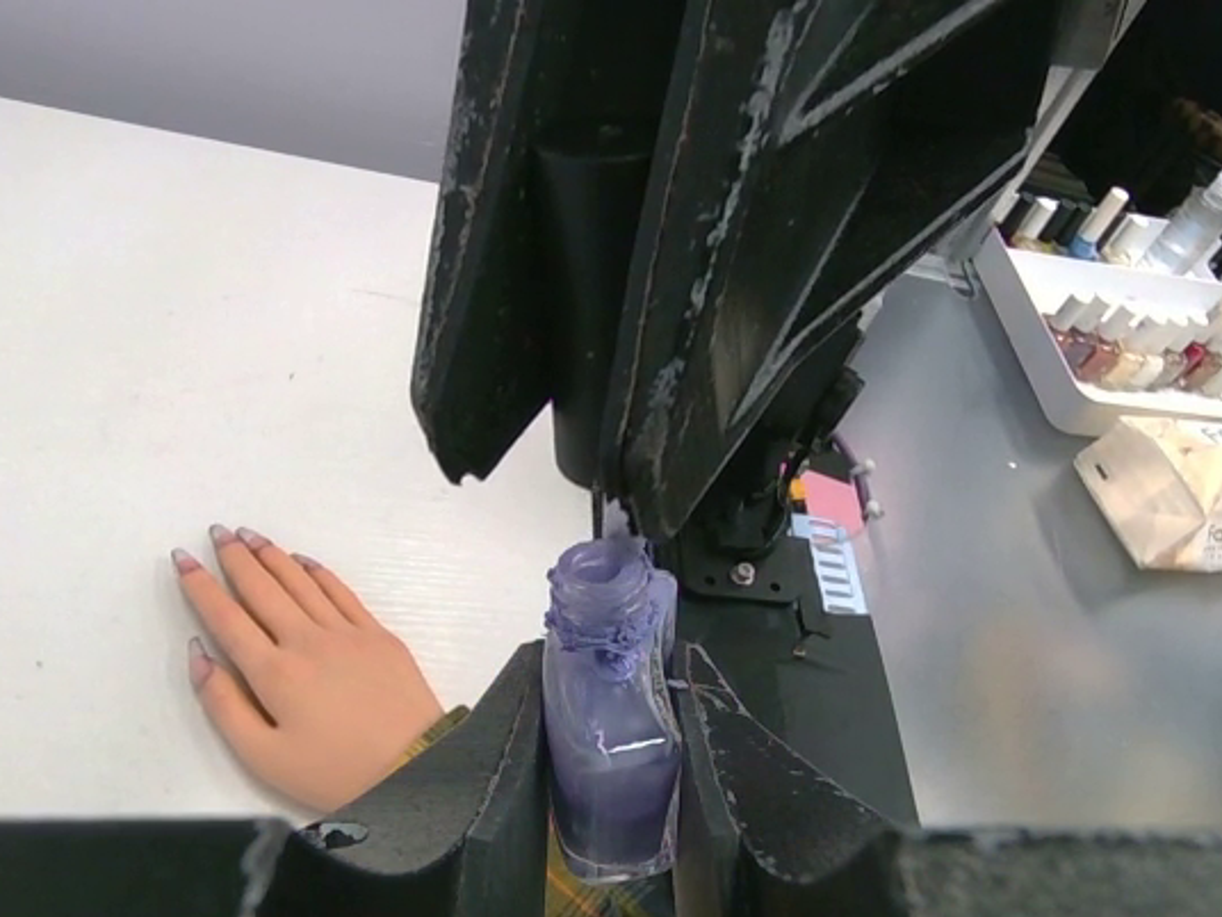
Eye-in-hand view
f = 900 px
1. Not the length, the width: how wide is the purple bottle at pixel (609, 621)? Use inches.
The purple bottle at pixel (609, 621): about 0.6 inches.
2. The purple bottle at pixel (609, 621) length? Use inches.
I make the purple bottle at pixel (609, 621) about 1.8 inches.
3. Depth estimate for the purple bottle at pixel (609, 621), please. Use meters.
About 0.110 meters.
